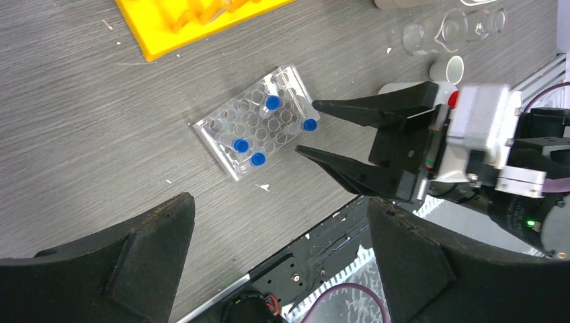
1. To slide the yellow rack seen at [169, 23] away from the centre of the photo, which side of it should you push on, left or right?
Right.
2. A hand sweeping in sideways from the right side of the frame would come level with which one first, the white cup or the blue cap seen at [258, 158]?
The white cup.
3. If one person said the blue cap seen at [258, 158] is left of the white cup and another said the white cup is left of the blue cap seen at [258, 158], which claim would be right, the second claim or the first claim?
The first claim.
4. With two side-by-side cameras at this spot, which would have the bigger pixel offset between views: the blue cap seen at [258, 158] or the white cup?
The blue cap.
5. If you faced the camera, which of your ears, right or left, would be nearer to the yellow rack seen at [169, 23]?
Right.
